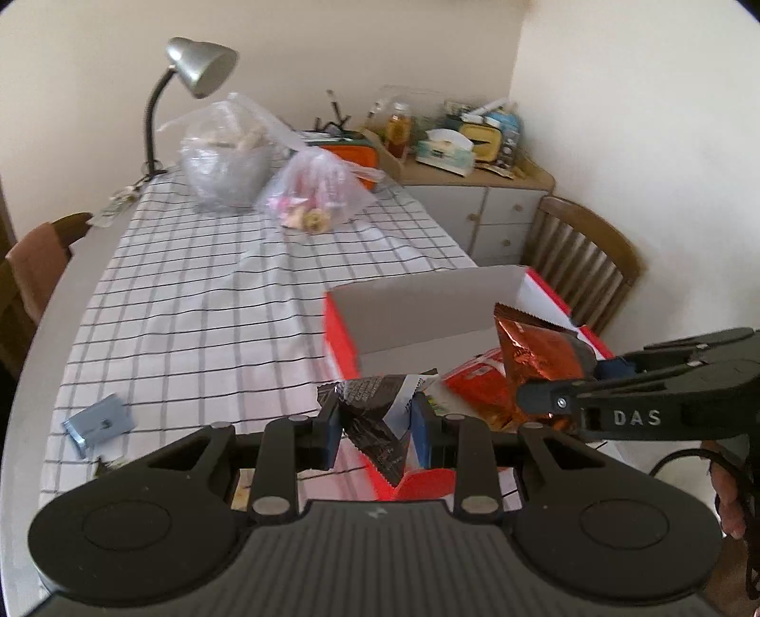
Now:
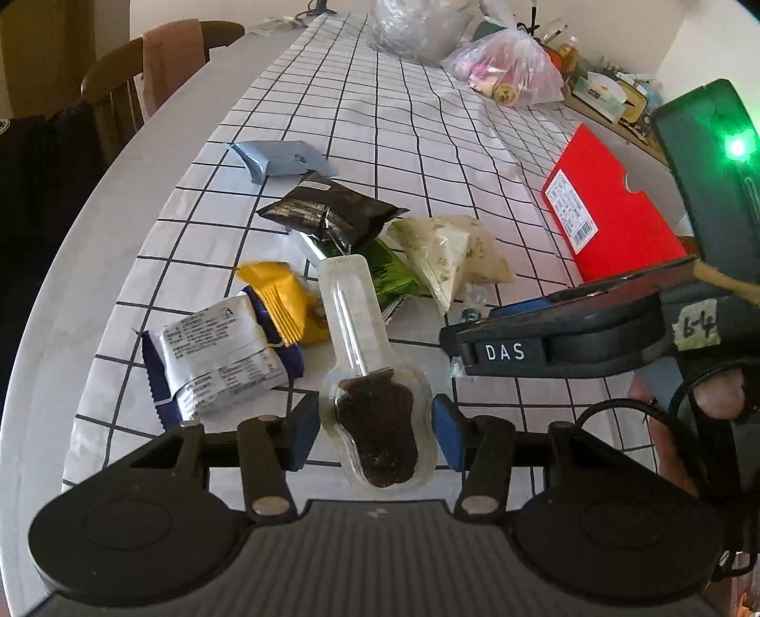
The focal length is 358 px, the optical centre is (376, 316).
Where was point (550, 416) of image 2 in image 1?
hidden
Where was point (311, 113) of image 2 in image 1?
[122, 349]
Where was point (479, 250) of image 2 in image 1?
hidden
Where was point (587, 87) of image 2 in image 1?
[429, 149]
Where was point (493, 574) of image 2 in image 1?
on the gripper
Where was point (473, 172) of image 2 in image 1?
[251, 371]
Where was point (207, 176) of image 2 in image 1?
[60, 446]
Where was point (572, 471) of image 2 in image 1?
on the gripper
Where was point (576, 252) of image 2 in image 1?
hidden
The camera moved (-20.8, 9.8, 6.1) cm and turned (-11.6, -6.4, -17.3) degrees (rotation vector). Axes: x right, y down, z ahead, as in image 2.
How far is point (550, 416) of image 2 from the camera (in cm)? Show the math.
Same point in image 1: hidden, so can't triangulate
Depth by eye ≈ 21.2 cm
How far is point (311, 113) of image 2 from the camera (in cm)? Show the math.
Same point in image 1: (122, 349)
Lens distortion: too large to triangulate
Depth by eye ≈ 35.6 cm
